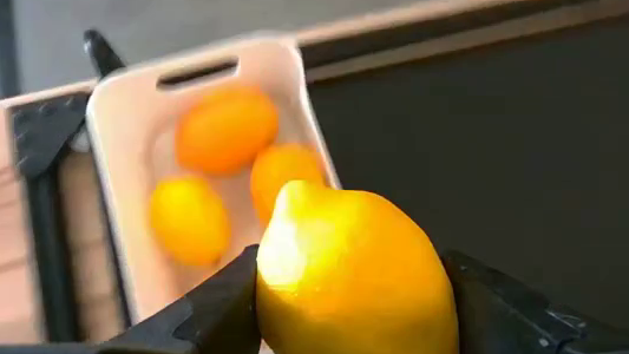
Input: In a Cartesian frame with y pointing up over the image, would subtracting the y of the lemon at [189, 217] from the y of the orange fruit at [228, 125] give a positive or negative number?
Output: positive
Input: If the photo is cropped starting at the upper edge, would the lemon be removed before the orange fruit at [228, 125]?
Output: no
Input: With x increasing rightward, is the step dx from the lemon to the image centre positive?
Output: yes
